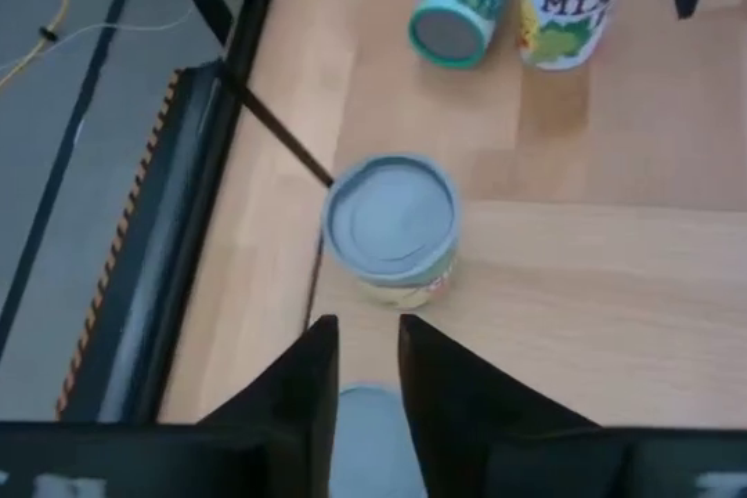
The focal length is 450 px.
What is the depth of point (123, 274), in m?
0.37
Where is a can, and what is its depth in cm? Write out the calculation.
Pixel: (393, 212)
Endpoints: (324, 232), (458, 232)
Size in the image = 458 − 324 = 134 px
Real size ≈ 6.0 cm
Distance = focal length × real size ÷ size in the image = 450 × 6.0 ÷ 134 = 20.1 cm
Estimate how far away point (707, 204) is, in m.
0.28
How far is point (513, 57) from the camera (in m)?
0.35
